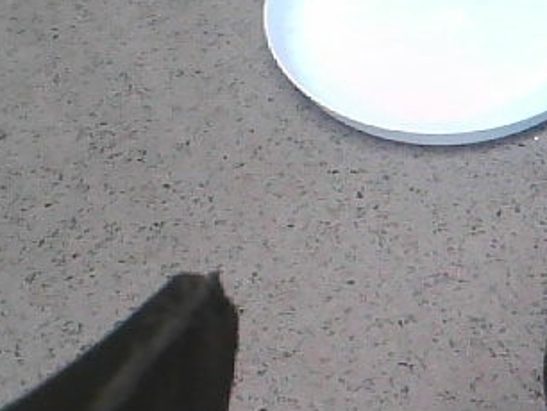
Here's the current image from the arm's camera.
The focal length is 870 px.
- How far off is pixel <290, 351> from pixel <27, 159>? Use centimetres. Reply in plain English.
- Close to 17 cm.
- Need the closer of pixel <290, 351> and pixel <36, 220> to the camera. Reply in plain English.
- Pixel <290, 351> is nearer.
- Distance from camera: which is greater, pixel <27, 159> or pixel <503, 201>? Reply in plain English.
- It's pixel <27, 159>.
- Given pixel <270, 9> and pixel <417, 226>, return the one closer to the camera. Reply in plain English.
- Pixel <417, 226> is closer.
